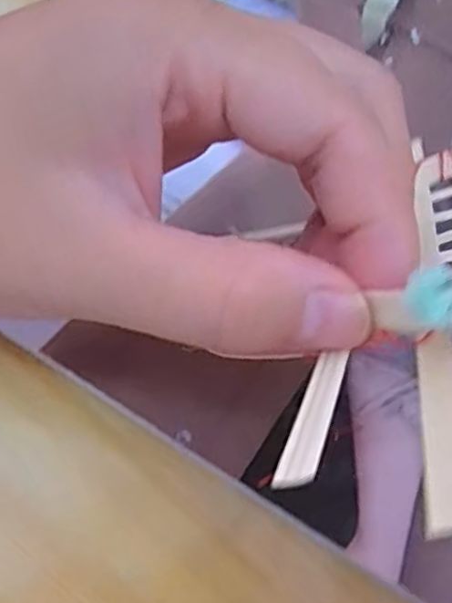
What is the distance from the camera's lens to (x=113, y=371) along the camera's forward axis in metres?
0.209

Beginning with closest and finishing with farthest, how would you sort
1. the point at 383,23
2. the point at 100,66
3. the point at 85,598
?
the point at 100,66 < the point at 85,598 < the point at 383,23

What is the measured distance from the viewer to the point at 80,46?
0.126 m

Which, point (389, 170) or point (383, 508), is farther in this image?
point (383, 508)

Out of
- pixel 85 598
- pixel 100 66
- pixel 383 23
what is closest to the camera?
pixel 100 66

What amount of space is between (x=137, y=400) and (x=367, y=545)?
0.080 meters

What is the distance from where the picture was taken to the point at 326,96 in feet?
0.411

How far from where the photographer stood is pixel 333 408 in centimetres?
20.7

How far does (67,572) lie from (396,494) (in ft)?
0.326

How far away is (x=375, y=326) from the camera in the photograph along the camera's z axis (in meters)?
0.130

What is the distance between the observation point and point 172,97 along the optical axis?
12.7cm

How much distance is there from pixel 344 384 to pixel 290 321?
88mm

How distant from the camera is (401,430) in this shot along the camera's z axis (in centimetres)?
20.8

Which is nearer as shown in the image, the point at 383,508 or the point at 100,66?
the point at 100,66

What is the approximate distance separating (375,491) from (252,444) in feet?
0.127

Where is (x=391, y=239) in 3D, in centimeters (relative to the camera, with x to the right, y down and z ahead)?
(3.1, -1.1, 13.0)

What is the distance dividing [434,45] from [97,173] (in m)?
0.180

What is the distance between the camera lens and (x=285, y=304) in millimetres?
125

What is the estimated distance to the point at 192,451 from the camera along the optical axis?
20.2 centimetres

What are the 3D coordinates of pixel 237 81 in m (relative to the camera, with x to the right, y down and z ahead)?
(0.002, -0.038, 0.126)

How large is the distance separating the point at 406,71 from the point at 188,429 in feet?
0.506

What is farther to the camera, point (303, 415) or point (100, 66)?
point (303, 415)

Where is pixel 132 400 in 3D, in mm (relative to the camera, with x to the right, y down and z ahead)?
(-28, 30, 206)
